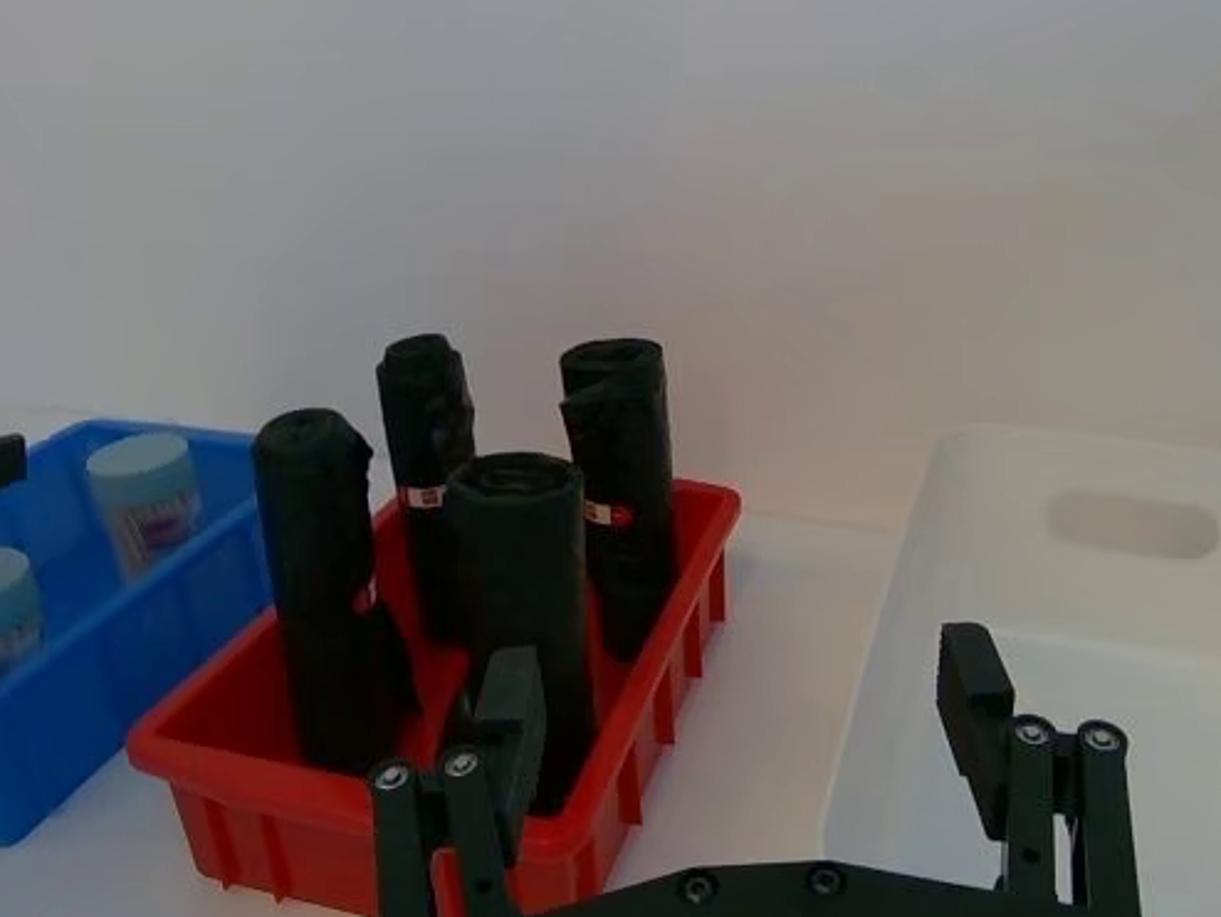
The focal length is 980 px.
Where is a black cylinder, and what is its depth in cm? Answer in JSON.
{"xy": [515, 502], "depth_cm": 32.3}
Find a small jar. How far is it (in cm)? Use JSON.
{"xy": [142, 473], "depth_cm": 51.2}
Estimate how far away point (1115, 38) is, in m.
0.468
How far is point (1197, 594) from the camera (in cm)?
46.9
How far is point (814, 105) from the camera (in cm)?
52.3
